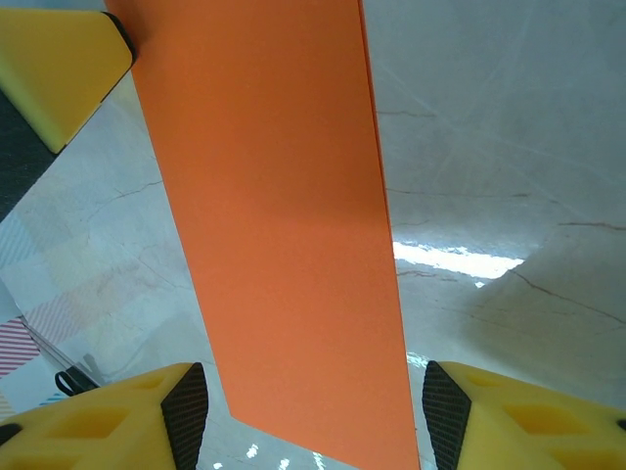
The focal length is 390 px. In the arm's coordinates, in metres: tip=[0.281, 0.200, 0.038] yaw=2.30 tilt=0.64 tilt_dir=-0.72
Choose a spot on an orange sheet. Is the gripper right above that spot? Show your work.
Orange sheet: pixel (252, 87)
Going straight down, the gripper lands at: (374, 313)
Gap right in the image ≈ -0.041 m
Gap up in the image ≈ 0.059 m
Image right, in the arm's axes = (cos(yaw), sin(yaw)) = (cos(2.30), sin(2.30)) = (-0.666, 0.746)
Image up, in the arm's axes = (-sin(yaw), cos(yaw)) = (-0.746, -0.666)
Move = gap right × image right + gap up × image up = -0.041 × (-0.666, 0.746) + 0.059 × (-0.746, -0.666) = (-0.017, -0.070) m
Target = tip + move = (0.281, 0.200) + (-0.017, -0.070) = (0.264, 0.130) m
Distance to move = √((-0.017)² + (-0.070)²) = 0.072 m
Lined up (within 0.02 m)? 0.072 ≥ 0.02, so no
